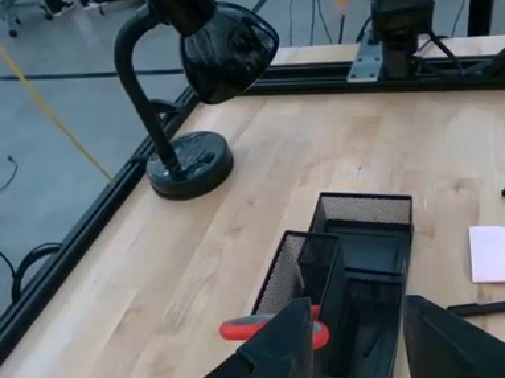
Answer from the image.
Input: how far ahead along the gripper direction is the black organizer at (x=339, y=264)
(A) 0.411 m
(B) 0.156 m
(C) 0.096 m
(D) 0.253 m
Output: D
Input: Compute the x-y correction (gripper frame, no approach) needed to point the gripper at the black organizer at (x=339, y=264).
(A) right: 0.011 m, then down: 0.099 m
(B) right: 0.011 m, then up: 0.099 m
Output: A
